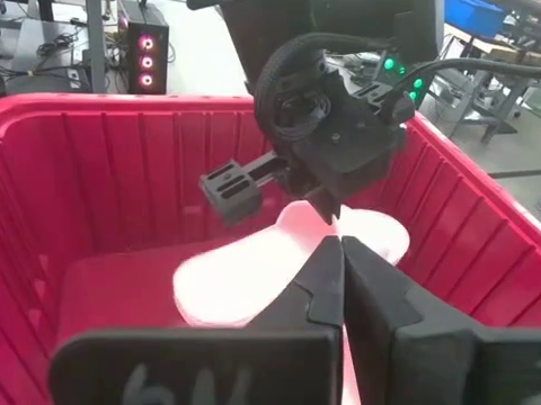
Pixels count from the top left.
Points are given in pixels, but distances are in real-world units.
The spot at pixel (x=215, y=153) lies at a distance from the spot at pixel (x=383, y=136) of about 0.228 metres.
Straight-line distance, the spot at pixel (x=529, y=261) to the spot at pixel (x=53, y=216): 0.448 metres.
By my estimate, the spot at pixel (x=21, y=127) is 0.331 metres from the camera.
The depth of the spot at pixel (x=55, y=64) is 2.258 metres.
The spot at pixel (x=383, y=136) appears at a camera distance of 0.231 metres.
